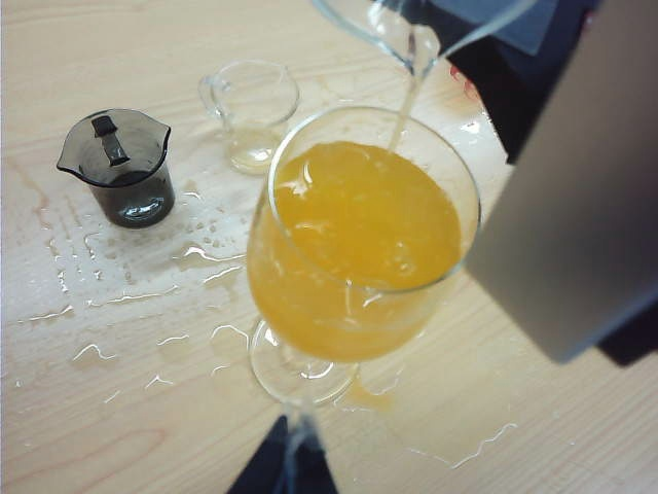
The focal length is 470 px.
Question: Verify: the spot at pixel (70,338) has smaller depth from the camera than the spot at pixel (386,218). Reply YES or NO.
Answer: NO

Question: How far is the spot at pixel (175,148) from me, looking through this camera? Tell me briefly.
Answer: 14.4 inches from the camera.

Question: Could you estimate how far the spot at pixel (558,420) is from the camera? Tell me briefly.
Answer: Roughly 12.7 inches from the viewpoint.

